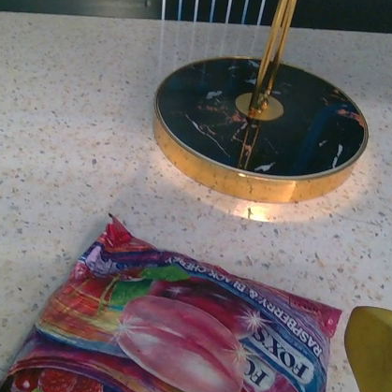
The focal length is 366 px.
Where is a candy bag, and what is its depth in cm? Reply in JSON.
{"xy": [185, 341], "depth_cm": 13.8}
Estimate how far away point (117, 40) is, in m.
0.381
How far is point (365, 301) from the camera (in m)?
0.187
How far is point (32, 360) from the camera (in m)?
0.138
